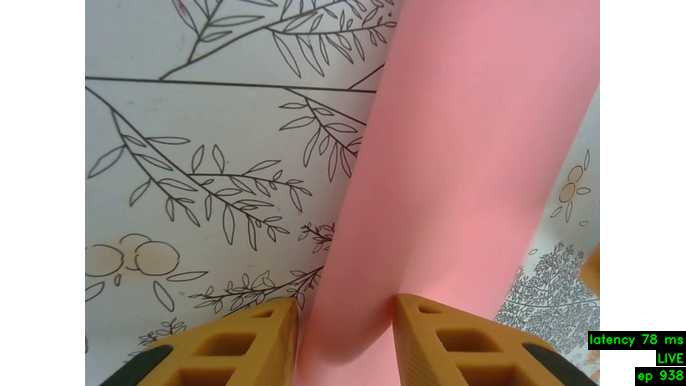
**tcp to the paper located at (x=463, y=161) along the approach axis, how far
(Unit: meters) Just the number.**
0.020

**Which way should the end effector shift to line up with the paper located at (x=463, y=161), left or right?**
right

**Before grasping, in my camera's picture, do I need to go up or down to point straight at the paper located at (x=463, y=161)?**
up

